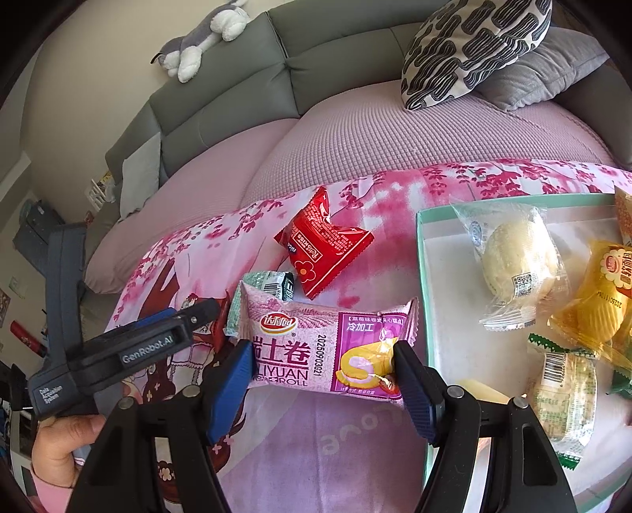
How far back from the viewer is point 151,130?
2.953 feet

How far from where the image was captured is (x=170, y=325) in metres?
0.12

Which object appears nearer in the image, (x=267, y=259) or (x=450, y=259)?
(x=450, y=259)

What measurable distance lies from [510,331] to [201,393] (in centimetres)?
17.3

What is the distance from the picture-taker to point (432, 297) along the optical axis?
0.16 meters

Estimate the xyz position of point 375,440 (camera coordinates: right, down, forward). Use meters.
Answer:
(0.034, 0.099, 0.122)

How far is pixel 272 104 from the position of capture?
70.1cm

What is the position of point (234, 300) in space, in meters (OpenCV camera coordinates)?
(-0.076, 0.019, 0.205)

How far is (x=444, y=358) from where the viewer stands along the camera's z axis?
133mm

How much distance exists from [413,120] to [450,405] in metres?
0.38

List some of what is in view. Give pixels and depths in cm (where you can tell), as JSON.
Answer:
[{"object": "pink swiss roll packet", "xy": [324, 347], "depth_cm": 10.7}, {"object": "red packet", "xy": [320, 248], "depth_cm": 18.9}, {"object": "yellow packet", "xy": [592, 307]}, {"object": "green-edged packet", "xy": [565, 398]}, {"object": "green-and-white packet", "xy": [272, 286]}, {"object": "black-and-white patterned cushion", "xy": [470, 47]}]

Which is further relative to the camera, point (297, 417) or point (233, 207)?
point (233, 207)

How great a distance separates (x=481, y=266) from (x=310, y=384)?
0.14 m

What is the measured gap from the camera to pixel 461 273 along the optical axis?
0.16 meters

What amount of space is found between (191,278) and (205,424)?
270mm

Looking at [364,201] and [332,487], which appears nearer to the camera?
[332,487]

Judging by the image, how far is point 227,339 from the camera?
216mm

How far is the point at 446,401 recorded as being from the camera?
0.07 metres
